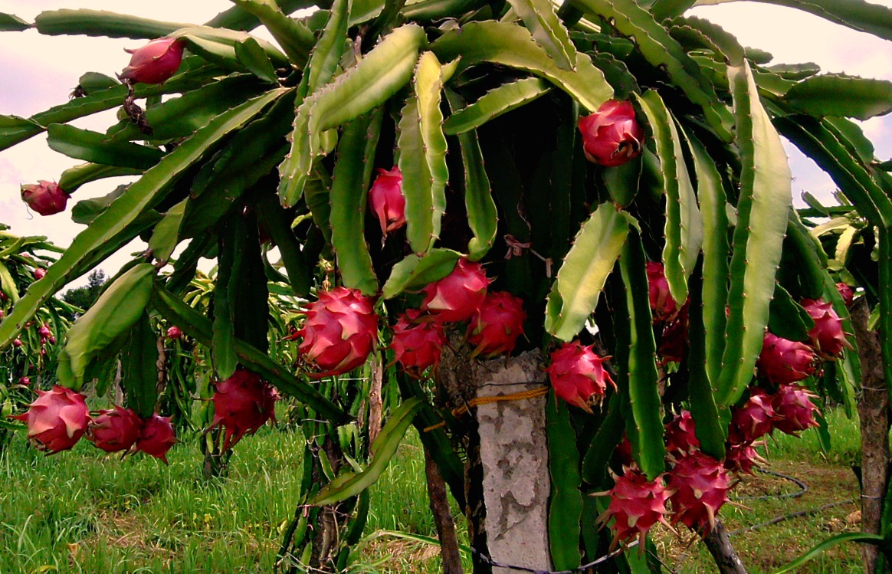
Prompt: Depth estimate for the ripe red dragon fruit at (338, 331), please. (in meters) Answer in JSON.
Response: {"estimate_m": 1.07}

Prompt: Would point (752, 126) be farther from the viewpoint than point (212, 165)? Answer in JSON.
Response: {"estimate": false}

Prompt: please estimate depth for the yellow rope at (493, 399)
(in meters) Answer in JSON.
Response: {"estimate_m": 1.27}

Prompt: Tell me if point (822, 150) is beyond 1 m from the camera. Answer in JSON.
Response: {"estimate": true}

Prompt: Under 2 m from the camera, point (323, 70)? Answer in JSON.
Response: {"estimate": true}

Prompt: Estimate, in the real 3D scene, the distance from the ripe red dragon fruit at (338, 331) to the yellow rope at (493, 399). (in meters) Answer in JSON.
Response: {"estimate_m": 0.30}

